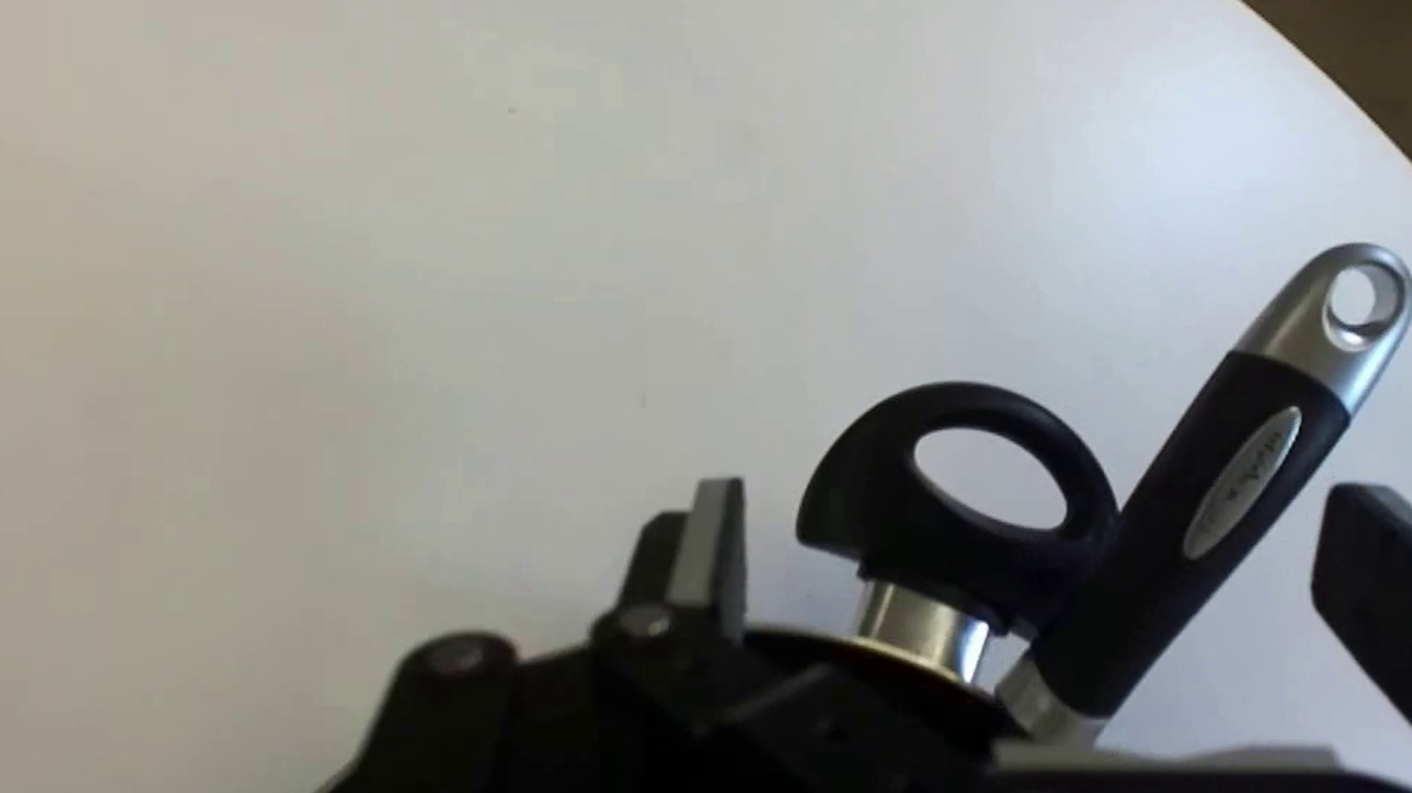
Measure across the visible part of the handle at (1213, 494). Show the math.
Real size: about 2.7 cm
Edge pixels: (1159, 454), (1264, 531)
Apparent size = sqrt((1264 - 1159)^2 + (531 - 454)^2) = 130 px
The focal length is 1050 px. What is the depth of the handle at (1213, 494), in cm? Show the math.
Depth = focal length * real size / apparent size = 1050 * 2.7 / 130 = 21.8 cm
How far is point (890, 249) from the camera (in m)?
0.408
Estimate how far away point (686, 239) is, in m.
0.391
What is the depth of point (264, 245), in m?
0.356
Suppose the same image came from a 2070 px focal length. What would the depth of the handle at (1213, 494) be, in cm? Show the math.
Depth = focal length * real size / apparent size = 2070 * 2.7 / 130 = 43.0 cm
